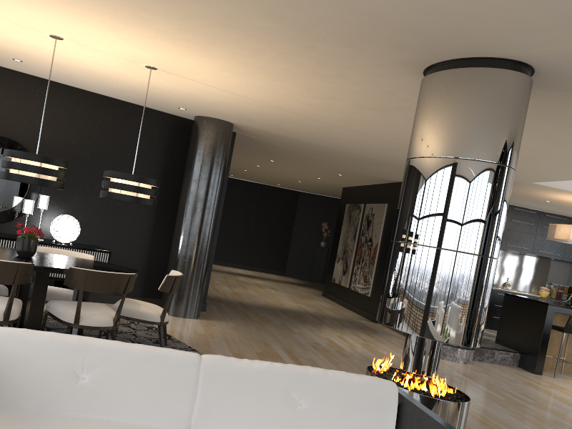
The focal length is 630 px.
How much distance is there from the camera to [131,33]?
5108 millimetres

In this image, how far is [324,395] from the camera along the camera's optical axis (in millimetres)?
2867

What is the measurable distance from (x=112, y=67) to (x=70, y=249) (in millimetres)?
2384

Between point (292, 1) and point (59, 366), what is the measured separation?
241cm

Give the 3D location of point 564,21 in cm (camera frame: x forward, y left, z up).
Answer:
(331, -143, 99)

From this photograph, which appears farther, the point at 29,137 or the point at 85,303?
the point at 29,137

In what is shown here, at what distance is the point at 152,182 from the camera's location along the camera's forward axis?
6037 millimetres

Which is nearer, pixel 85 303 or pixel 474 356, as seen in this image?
pixel 85 303

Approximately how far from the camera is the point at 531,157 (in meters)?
7.20

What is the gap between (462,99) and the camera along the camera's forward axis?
13.6ft

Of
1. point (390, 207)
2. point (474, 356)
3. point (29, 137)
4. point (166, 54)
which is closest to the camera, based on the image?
point (166, 54)

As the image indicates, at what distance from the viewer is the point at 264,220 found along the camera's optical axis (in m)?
19.8

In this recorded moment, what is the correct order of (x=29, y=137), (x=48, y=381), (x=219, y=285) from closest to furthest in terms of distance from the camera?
(x=48, y=381), (x=29, y=137), (x=219, y=285)

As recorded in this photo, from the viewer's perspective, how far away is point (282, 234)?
19.9 metres

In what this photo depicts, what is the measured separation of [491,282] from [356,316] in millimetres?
8531

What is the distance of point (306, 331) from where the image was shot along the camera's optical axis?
367 inches

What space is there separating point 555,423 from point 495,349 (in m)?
3.32

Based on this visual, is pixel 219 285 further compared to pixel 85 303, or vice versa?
pixel 219 285

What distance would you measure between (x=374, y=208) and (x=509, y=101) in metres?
9.09

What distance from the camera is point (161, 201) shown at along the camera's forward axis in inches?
352

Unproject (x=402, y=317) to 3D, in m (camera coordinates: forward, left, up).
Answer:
(4.21, -0.79, -0.70)

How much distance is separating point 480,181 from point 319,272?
15.7 meters

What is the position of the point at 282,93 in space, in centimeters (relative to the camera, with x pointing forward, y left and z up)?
(627, 4, 118)
